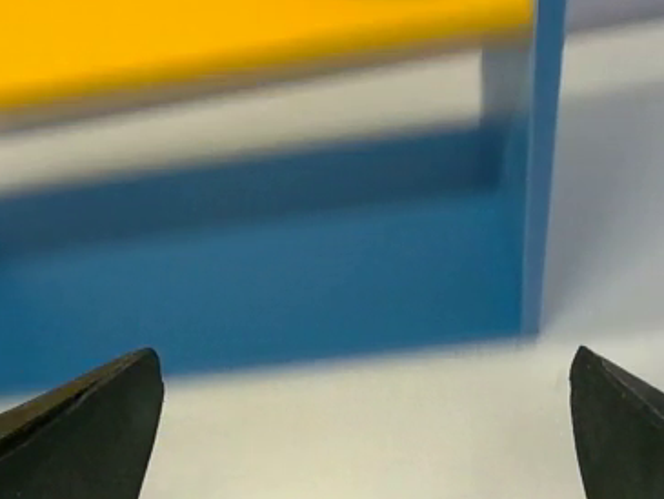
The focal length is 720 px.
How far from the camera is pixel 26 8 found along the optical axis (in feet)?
1.05

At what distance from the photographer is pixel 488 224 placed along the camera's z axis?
52.3cm

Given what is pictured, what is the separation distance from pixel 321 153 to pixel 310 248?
94 millimetres

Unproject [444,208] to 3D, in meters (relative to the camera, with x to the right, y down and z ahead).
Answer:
(0.086, -0.031, 0.540)

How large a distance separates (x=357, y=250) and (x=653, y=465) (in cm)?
44.2

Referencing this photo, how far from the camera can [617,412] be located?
112 mm

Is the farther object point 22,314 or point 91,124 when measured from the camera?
point 91,124

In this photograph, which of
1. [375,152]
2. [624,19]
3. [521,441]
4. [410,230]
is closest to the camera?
[521,441]

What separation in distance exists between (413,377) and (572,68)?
31.1 centimetres

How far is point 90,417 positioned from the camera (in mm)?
117

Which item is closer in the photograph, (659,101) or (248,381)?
(248,381)

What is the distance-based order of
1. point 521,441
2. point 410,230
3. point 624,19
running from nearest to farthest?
point 521,441 → point 410,230 → point 624,19

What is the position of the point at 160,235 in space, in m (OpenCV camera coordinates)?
(-0.135, -0.010, 0.584)

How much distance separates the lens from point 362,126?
610mm

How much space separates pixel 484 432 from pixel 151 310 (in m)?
0.26

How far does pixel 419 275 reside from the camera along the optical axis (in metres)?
0.51

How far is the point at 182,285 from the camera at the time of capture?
1.811ft

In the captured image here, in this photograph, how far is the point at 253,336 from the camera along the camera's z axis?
1.689ft

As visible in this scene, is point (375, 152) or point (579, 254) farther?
point (375, 152)

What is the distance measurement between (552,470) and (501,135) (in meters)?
0.21

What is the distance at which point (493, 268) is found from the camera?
50.2 cm

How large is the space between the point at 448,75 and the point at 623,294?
9.91 inches

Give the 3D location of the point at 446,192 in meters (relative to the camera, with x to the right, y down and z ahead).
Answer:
(0.089, -0.044, 0.547)
